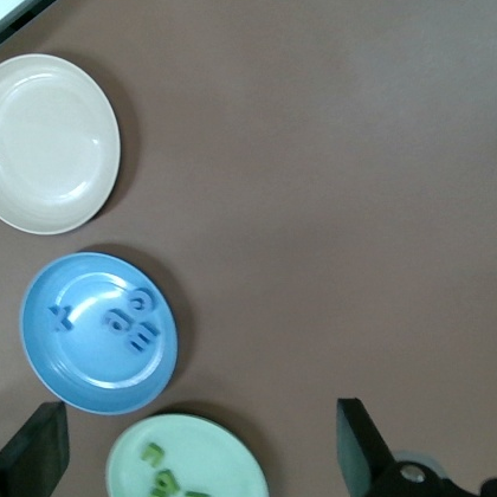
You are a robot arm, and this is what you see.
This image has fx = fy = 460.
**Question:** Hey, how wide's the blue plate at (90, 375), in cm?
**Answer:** 19.8 cm

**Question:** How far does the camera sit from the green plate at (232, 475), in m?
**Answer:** 0.546 m

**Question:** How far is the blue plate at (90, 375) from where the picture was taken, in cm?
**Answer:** 56.3 cm

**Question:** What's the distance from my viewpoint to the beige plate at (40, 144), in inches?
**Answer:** 20.7 in

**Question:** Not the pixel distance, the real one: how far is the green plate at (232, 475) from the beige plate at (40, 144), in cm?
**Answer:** 45.0 cm

